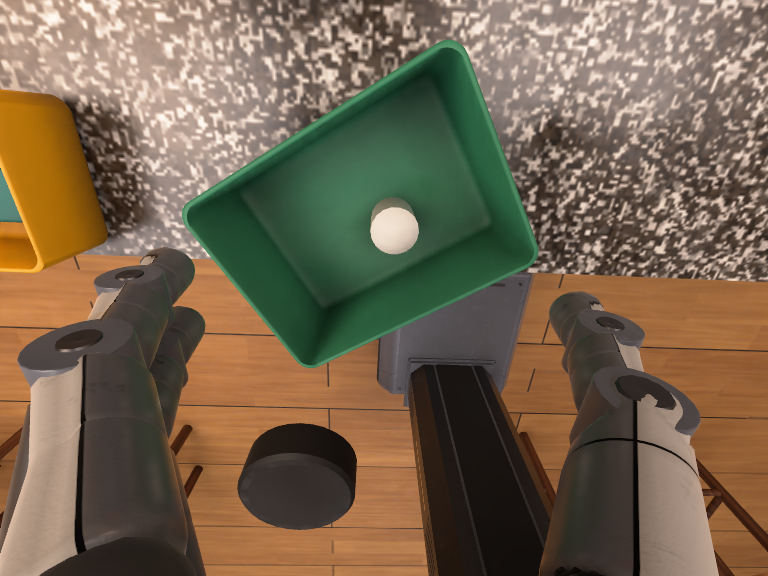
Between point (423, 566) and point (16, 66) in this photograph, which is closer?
point (16, 66)

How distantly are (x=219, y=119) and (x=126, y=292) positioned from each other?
0.617 ft

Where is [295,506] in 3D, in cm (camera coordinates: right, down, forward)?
(-22.9, 56.6, 88.1)

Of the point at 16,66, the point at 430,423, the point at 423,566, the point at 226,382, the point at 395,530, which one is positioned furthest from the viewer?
the point at 423,566

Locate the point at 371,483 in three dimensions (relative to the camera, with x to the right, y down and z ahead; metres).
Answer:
(-0.066, 1.031, 1.793)

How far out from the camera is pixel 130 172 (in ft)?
0.79

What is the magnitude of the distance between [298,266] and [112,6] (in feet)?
0.62

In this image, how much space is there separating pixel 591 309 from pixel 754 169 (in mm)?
260

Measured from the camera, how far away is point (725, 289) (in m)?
1.34

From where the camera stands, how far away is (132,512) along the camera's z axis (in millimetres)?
39

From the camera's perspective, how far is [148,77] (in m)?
0.22

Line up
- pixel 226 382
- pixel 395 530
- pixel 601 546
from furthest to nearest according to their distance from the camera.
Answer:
pixel 395 530 → pixel 226 382 → pixel 601 546

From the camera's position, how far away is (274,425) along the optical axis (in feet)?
5.25

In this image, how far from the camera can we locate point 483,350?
1121mm

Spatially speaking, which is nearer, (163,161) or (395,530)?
(163,161)

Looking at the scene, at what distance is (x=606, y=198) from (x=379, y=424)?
1544 millimetres

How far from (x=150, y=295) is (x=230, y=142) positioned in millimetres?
182

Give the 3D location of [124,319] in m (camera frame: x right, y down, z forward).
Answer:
(-0.058, 0.007, 0.076)

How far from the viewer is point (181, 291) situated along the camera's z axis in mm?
111

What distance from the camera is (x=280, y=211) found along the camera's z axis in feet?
0.83

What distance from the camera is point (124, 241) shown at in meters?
0.26

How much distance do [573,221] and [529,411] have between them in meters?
1.57
